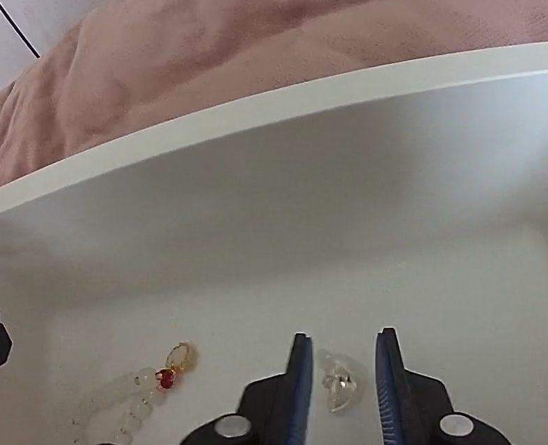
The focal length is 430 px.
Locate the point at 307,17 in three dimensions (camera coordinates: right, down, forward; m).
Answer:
(0.021, -0.157, 0.300)

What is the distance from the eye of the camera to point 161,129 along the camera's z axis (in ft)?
0.447

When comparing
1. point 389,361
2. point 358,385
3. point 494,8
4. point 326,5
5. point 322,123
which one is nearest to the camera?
point 389,361

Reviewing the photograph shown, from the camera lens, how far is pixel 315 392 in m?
0.174

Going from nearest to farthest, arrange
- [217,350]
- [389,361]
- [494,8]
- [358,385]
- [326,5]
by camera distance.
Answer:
1. [389,361]
2. [358,385]
3. [217,350]
4. [494,8]
5. [326,5]

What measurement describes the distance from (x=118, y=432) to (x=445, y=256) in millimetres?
185

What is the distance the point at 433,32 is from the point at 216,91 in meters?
0.153

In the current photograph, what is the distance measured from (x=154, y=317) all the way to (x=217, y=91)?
15.3cm

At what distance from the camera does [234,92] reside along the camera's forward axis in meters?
0.275

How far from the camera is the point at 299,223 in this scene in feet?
0.546

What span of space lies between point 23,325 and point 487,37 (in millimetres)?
342

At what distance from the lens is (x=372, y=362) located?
0.172 meters

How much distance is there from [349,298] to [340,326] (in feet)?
0.045

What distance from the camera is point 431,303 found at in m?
0.175

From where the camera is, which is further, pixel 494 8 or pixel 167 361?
pixel 494 8

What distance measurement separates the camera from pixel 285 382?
95 millimetres

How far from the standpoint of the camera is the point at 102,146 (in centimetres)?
14.3

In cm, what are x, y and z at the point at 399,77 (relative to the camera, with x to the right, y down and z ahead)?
(3.5, -4.3, 11.6)

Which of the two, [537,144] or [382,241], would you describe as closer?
[537,144]

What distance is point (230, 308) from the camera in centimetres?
20.6

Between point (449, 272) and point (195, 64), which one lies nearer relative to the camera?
point (449, 272)

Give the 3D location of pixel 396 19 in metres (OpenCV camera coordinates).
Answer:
(0.083, -0.146, 0.271)

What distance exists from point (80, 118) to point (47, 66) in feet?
0.336
